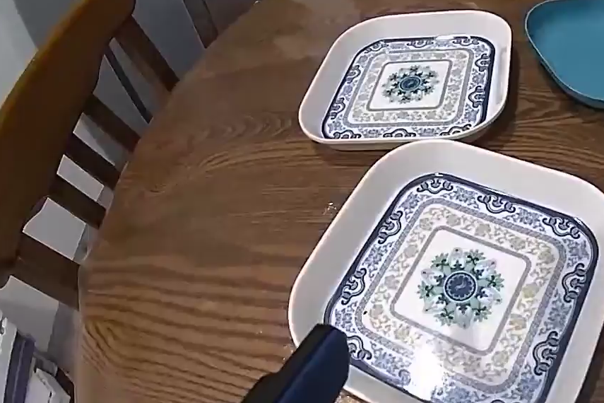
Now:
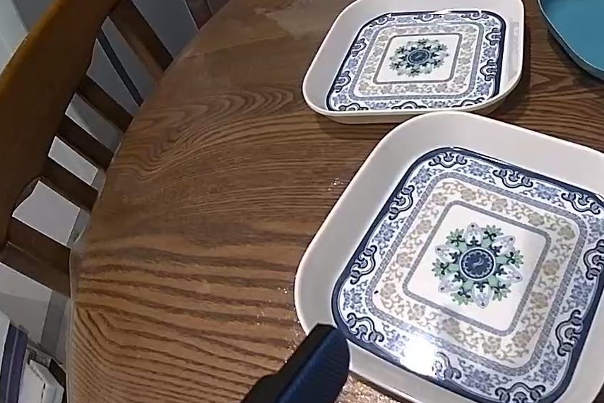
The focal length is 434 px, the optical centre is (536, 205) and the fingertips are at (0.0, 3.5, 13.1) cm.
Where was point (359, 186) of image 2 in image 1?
[350, 211]
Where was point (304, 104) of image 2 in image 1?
[300, 131]
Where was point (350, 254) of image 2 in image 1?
[341, 275]
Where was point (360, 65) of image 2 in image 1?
[354, 92]
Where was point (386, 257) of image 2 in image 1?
[374, 279]
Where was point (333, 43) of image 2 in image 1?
[328, 70]
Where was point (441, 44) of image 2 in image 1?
[432, 71]
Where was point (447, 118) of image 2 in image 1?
[433, 146]
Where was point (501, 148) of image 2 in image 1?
[485, 175]
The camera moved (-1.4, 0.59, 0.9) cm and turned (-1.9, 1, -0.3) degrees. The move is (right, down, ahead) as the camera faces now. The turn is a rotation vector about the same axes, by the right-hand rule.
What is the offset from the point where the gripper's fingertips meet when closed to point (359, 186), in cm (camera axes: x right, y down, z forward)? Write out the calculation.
Same point in image 1: (350, 211)
Lens distortion: too large to triangulate
Estimated depth ~ 20.8 cm
Right of the camera ~ -9.0 cm
Down from the camera ~ -1.0 cm
Offset = (right, down, depth) - fingertips = (-9.0, -1.0, 20.8) - (0.0, 3.5, 13.1) = (-9.0, -4.5, 7.7) cm
Between the fingers? no
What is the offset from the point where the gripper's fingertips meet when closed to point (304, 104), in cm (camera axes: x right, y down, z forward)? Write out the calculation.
Same point in image 1: (300, 131)
Lens distortion: large, but it has little effect on this depth
Without the rotation = (300, 131) rotated by (1.9, -1, 0.3) degrees = (289, 114)
Shift in x = 289 - 304 = -15 px
Pixels from centre = 289 - 536 = -247 px
Depth = (focal length * move right - pixels from centre * move ahead) / shift = (434 * (-1.4) - (-247) * 0.9) / (-15) = (-607.6 - (-222.3)) / (-15) = -385.3 / (-15) = 25.7 cm
Right of the camera ~ -15.7 cm
Down from the camera ~ -6.8 cm
Offset = (right, down, depth) - fingertips = (-15.7, -6.8, 25.7) - (0.0, 3.5, 13.1) = (-15.7, -10.3, 12.6) cm
Between the fingers? no
